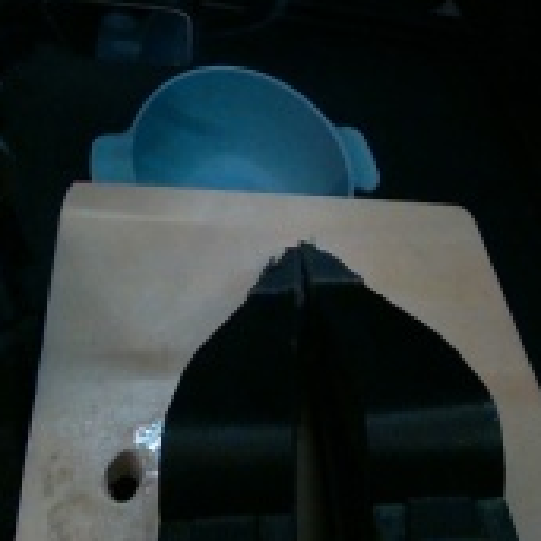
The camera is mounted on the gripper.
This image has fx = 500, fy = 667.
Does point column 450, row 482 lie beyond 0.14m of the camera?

no

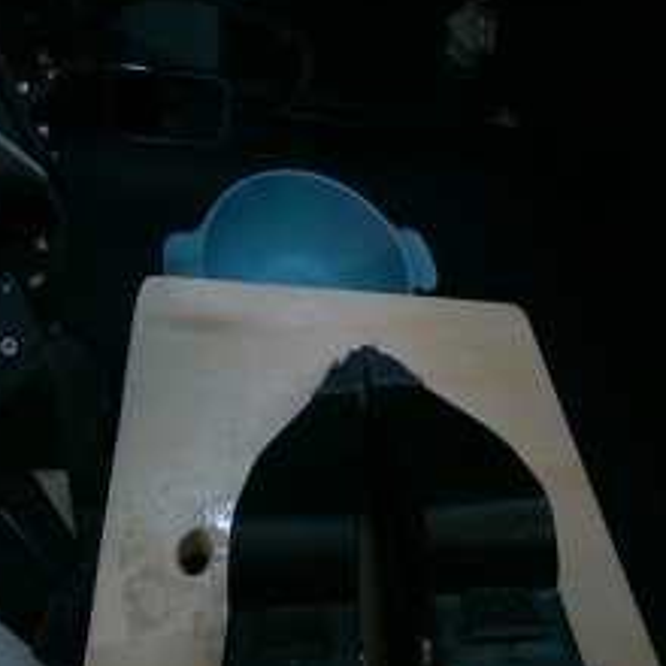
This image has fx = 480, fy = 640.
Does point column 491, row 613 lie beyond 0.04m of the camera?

yes

